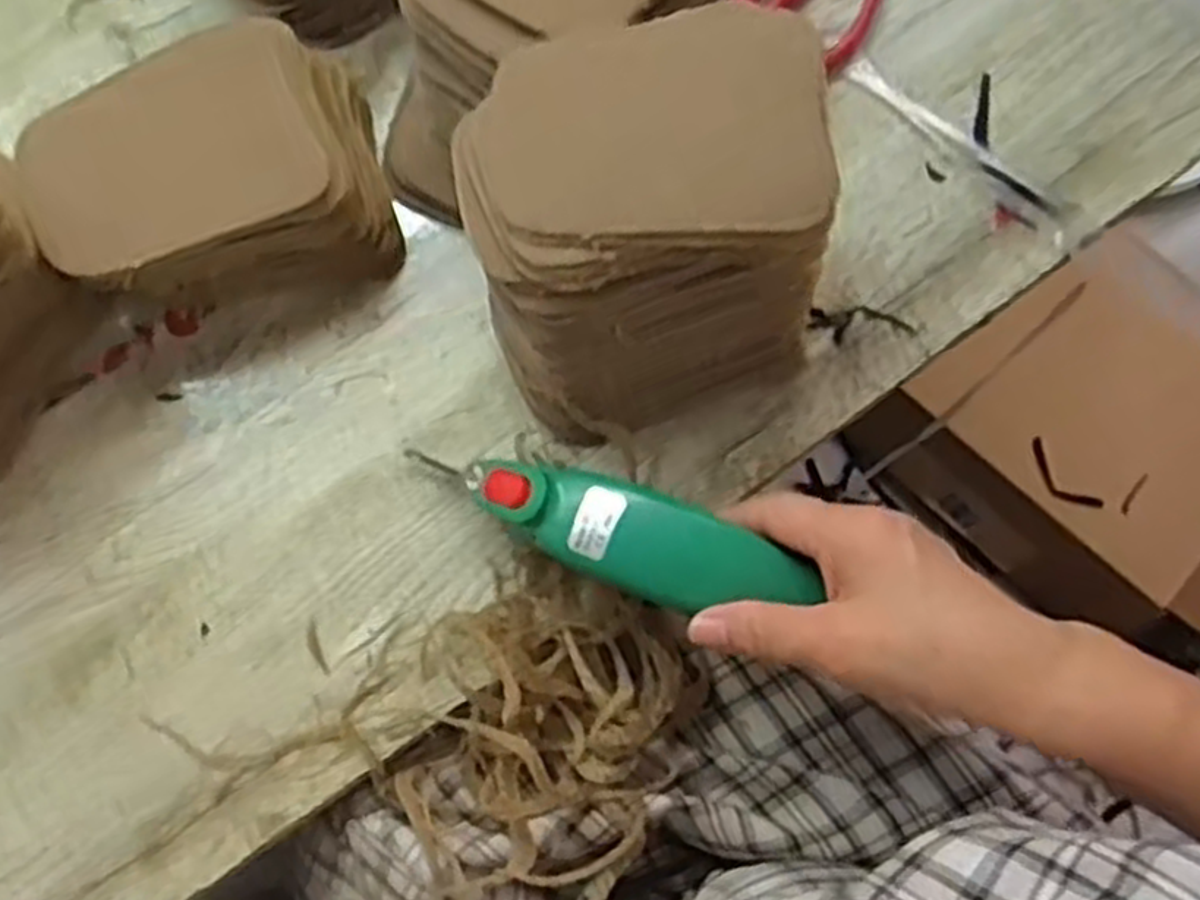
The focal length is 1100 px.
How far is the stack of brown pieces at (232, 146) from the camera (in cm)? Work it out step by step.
Edge pixels: (14, 165), (381, 165)
True span ≈ 15.7 cm
Span in the image = 381 - 14 = 367 px
Depth = focal length × true span / span in the image = 1100 × 15.7 / 367 = 47.1 cm
